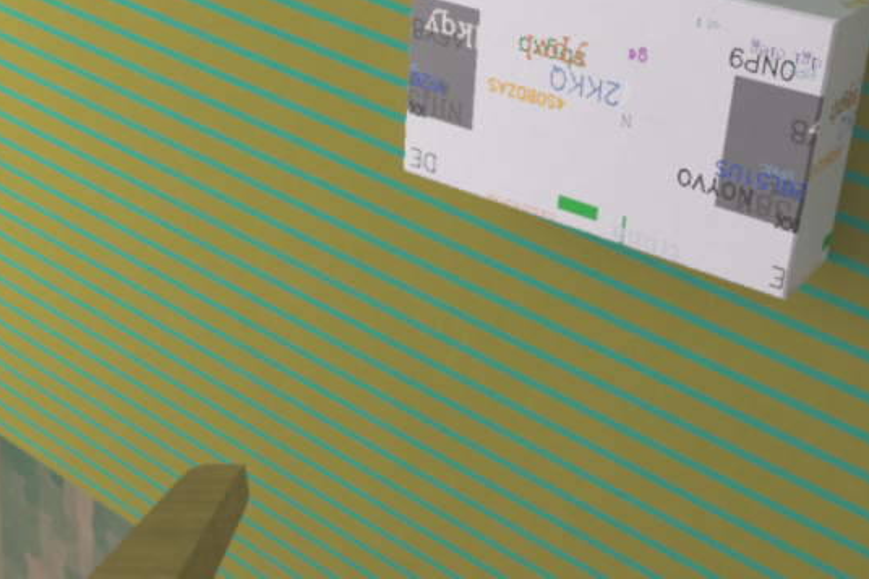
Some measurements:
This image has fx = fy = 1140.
The gap between the jaw tips and the box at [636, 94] is about 17.3 centimeters.
Along the gripper's pointing direction, pixel [52, 184] lies ahead of the fingertips by 33.0 centimeters.
Pixel [52, 184] lies to the gripper's left.
The axial distance from the jaws to pixel [826, 132] is 15.7 centimeters.
Relative to my fingers, pixel [826, 132] is on my right.
